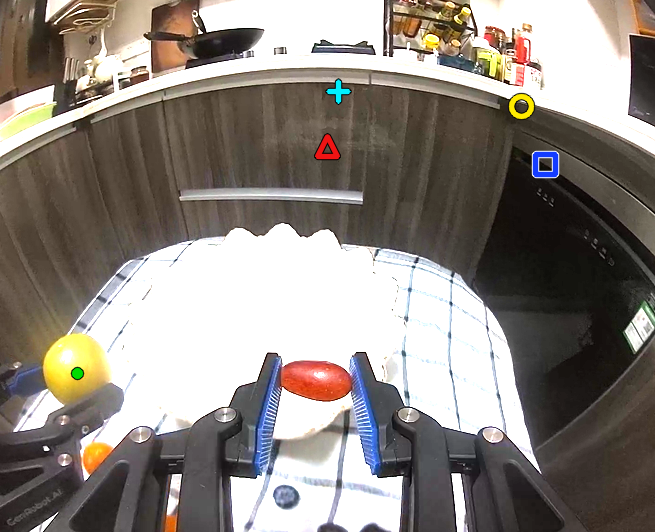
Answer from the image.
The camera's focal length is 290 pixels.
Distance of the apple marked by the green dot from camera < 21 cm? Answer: Yep
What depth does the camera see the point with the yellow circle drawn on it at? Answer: Roughly 53.5 cm.
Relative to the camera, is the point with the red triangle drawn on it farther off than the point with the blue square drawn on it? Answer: Yep
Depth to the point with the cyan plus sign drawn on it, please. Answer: The depth is 63.2 cm.
